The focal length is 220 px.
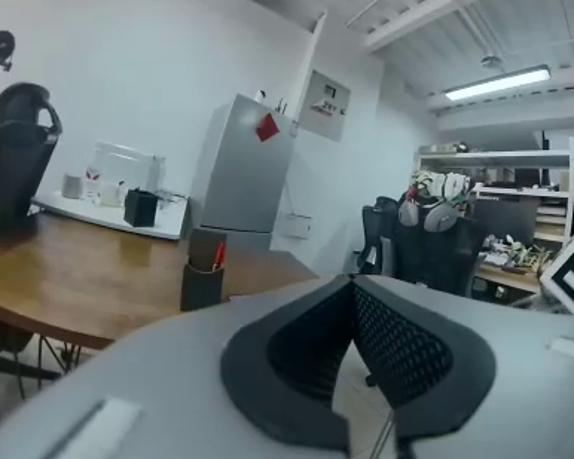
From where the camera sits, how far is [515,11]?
63.8 cm

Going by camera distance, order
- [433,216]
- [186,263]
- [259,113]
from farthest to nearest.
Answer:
[259,113] → [433,216] → [186,263]

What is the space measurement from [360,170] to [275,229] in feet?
3.634

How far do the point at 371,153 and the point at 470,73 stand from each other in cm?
177.4

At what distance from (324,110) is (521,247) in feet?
7.407

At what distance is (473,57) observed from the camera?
1.442 meters

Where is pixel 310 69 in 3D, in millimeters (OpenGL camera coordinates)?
(144, 1491, -1760)

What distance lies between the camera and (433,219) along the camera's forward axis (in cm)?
83.4

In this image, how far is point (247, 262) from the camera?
0.858 metres

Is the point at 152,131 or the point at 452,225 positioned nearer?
the point at 452,225

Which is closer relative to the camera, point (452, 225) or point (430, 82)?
point (452, 225)

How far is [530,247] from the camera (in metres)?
1.244

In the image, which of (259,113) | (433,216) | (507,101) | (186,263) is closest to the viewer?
(186,263)

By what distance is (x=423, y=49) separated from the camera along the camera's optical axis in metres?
1.698

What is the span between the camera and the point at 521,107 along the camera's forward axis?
1.641 metres

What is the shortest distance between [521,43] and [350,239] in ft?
9.501

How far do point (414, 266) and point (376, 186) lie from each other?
66.63 inches

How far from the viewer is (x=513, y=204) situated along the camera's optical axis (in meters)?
1.373

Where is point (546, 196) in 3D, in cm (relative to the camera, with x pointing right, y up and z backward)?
(248.3, 13.8, -126.9)

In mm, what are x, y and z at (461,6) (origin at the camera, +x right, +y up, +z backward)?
(1238, 1656, -791)

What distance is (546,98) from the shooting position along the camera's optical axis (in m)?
1.293

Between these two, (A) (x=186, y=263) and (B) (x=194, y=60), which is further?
(B) (x=194, y=60)

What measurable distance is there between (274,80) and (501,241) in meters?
2.652
